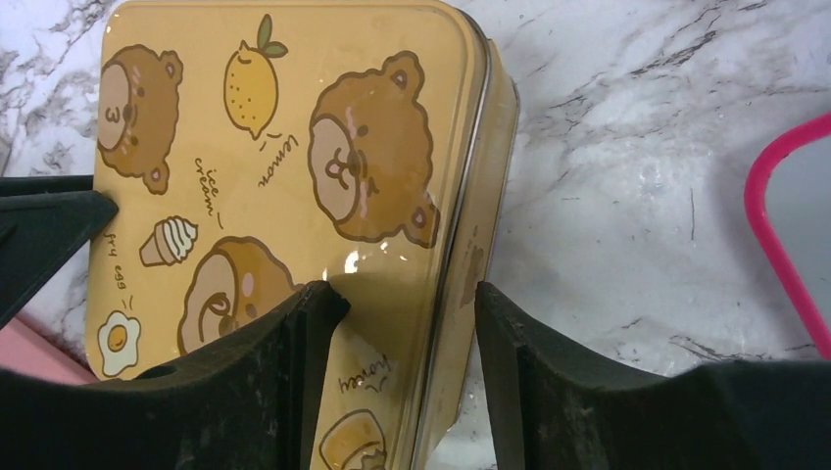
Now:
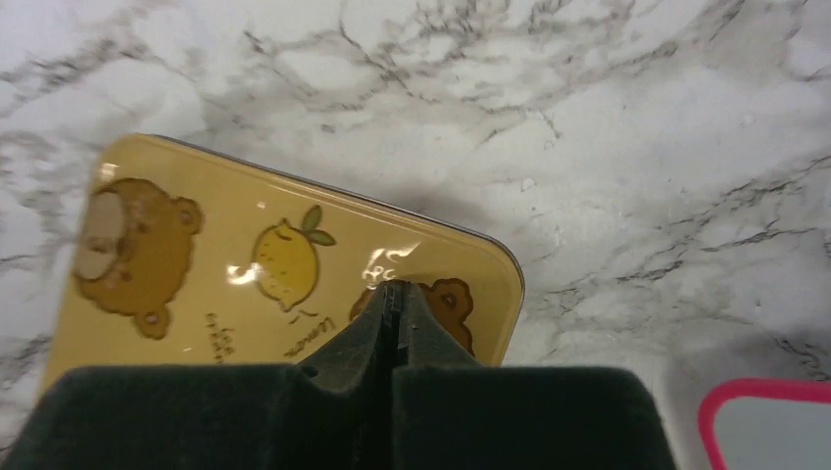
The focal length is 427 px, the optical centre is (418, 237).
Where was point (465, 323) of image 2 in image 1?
[418, 100]
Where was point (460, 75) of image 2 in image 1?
out of view
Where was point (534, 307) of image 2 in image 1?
[536, 128]
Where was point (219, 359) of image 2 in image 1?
[207, 203]
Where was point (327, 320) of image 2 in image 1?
[290, 138]
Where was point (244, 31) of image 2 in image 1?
out of view
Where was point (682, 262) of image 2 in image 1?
[715, 33]
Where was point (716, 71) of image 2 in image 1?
out of view
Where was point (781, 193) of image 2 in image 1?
out of view
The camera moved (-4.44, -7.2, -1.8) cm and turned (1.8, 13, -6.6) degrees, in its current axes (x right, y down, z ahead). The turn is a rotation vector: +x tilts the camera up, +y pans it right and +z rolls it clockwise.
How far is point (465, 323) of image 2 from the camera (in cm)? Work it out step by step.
Match in image 1: (418, 100)
Lens distortion: small
Without the rotation = (418, 100) rotated by (-1.8, -13, 6.6) degrees = (336, 107)
Shift in y = 107 - 323 = -216 px
Pixels from centre = 107 - 237 = -130 px
Depth = (focal length × move down - pixels from centre × move ahead) / shift = (427 × (-7.2) - (-130) × (-1.8)) / (-216) = (-3074.4 - 234) / (-216) = -3308.4 / (-216) = 15.3 cm
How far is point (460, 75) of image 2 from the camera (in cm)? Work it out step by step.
Match in image 1: out of view, so can't triangulate
Depth ≈ 21.4 cm
